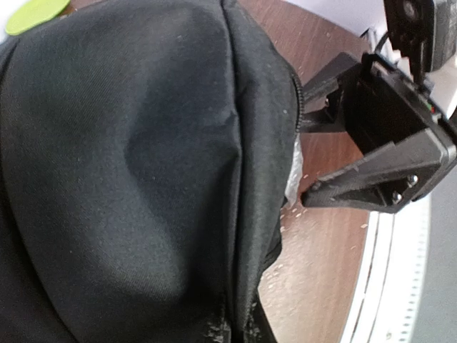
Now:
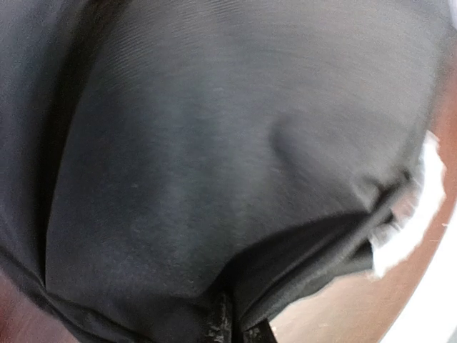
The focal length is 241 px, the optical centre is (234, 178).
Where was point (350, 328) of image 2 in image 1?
out of view
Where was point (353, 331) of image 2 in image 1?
out of view
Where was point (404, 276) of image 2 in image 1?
[334, 291]
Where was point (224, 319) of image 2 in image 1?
on the gripper
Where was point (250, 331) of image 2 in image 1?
on the gripper
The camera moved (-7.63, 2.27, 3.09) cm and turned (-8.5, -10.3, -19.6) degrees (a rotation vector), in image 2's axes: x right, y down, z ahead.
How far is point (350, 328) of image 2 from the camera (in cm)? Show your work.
Same point in image 1: out of view, so can't triangulate
Depth ~ 19.4 cm
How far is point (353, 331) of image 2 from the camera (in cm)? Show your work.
Same point in image 1: out of view, so can't triangulate
Depth ~ 19.3 cm
